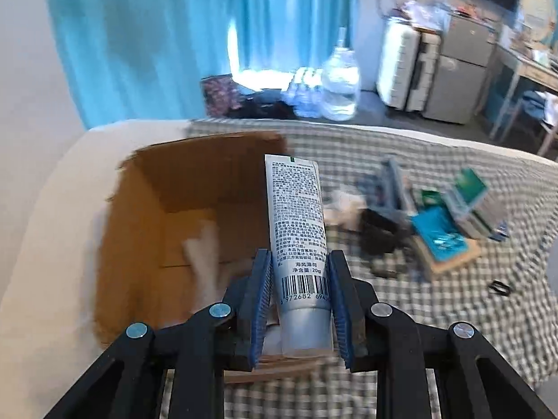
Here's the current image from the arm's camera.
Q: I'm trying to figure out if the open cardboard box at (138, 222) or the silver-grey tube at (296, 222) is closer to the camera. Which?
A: The silver-grey tube
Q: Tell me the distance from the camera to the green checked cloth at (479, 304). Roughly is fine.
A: Approximately 33 cm
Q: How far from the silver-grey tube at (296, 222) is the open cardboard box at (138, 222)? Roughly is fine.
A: Approximately 29 cm
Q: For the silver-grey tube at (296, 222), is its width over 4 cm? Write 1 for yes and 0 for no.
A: 0
